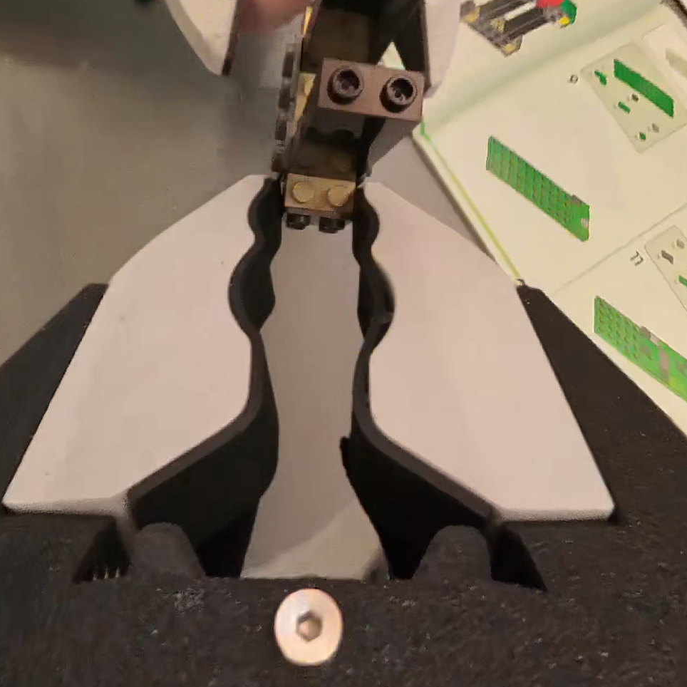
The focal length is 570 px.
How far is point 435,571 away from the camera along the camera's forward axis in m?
0.063

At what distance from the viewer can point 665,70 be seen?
11.83 inches

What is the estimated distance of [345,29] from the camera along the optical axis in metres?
0.095

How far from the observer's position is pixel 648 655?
5.6cm

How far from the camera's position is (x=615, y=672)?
0.055m

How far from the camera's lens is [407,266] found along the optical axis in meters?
0.099

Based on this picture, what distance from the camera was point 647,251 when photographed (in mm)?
294

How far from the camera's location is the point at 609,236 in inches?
11.45
